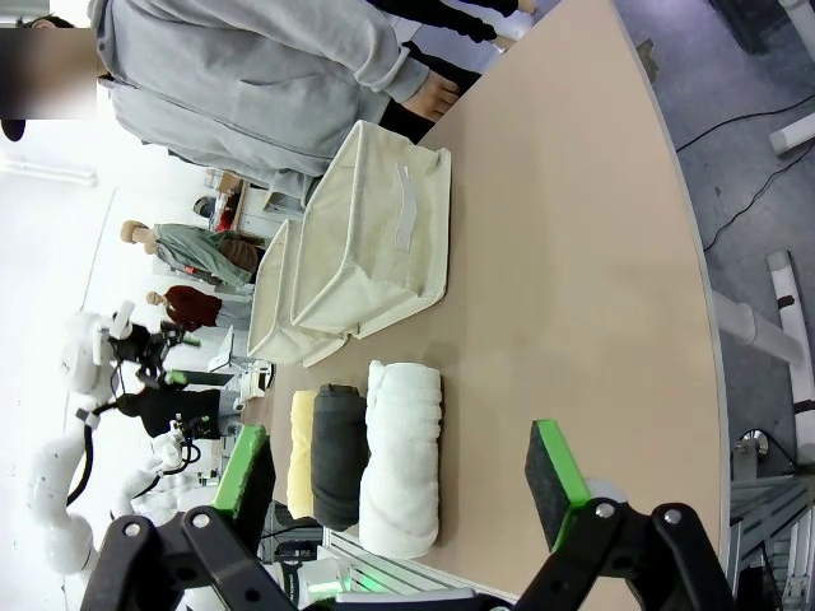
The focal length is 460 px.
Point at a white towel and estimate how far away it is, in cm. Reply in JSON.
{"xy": [400, 477], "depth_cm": 45.4}
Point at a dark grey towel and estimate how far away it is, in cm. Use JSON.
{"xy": [338, 439], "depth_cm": 63.2}
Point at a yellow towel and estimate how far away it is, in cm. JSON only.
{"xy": [298, 489], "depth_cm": 74.8}
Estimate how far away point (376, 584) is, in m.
0.859
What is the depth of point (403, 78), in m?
0.614
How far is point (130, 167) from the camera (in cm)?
433.9
